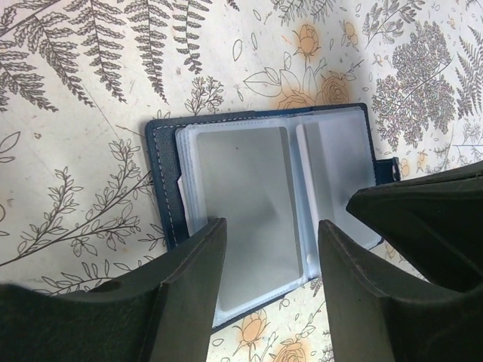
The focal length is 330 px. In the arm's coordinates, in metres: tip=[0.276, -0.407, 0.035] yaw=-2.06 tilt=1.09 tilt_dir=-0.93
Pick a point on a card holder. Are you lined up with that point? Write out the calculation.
Card holder: at (269, 167)
Going straight down, the gripper lands at: (249, 223)
Offset right in the image ≈ 0.012 m
Offset up in the image ≈ 0.028 m
Image right, in the arm's axes = (cos(yaw), sin(yaw)) = (cos(-2.06), sin(-2.06)) = (-0.470, -0.883)
Image up, in the arm's axes = (-sin(yaw), cos(yaw)) = (0.883, -0.470)
Move = offset right × image right + offset up × image up = 0.012 × (-0.470, -0.883) + 0.028 × (0.883, -0.470) = (0.019, -0.024) m
Goal = tip + move = (0.276, -0.407) + (0.019, -0.024) = (0.295, -0.431) m
Distance to move = √(0.019² + (-0.024)²) = 0.031 m
Lined up (within 0.02 m)? 0.031 ≥ 0.02, so no
